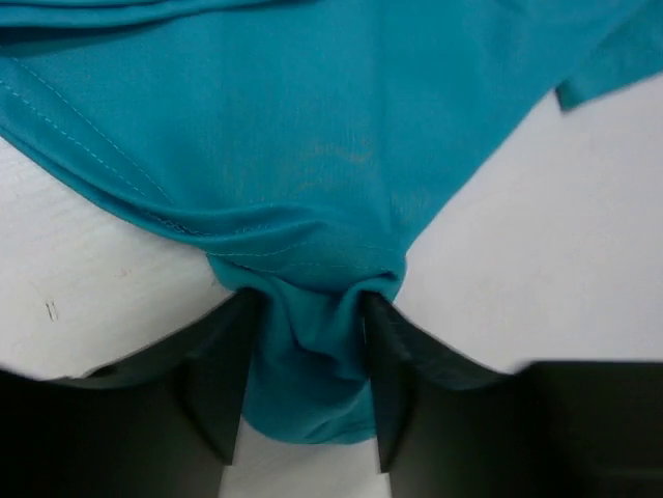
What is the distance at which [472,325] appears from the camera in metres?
0.186

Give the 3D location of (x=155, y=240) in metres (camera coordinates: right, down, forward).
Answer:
(-0.058, -0.004, 0.140)

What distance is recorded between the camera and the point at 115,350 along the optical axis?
0.463 feet

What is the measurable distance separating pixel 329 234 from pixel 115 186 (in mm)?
72

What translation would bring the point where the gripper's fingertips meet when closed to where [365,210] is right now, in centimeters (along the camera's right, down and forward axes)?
(2.1, -3.3, 0.2)

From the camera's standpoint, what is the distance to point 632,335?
22.0 cm

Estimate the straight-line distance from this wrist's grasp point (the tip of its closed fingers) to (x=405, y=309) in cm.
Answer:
4.8

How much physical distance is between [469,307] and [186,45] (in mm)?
154

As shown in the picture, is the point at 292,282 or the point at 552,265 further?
the point at 552,265

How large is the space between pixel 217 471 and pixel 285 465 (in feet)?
0.308

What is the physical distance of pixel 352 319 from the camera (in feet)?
0.469

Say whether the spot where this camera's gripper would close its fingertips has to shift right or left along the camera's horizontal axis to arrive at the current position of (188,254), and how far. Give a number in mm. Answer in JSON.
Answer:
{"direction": "left", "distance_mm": 43}

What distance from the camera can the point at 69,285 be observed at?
0.134 m

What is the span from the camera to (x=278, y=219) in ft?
0.464

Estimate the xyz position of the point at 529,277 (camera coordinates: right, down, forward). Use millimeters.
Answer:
(98, 12, 193)

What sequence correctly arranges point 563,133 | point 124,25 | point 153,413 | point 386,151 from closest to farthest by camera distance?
point 153,413, point 124,25, point 386,151, point 563,133

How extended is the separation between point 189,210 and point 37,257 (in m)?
0.051

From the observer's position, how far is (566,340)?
0.674 ft

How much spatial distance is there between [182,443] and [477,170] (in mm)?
152

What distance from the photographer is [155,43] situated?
5.15 inches

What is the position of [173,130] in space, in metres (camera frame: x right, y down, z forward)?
(-0.050, -0.041, 0.135)

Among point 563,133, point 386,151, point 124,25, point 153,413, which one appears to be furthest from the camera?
point 563,133

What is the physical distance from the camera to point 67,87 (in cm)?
12.6

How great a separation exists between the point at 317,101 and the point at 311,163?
0.074 feet

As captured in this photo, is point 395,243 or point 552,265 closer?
point 395,243

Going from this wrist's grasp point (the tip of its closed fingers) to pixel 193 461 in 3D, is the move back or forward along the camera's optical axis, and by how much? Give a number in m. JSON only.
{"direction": "back", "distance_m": 0.076}
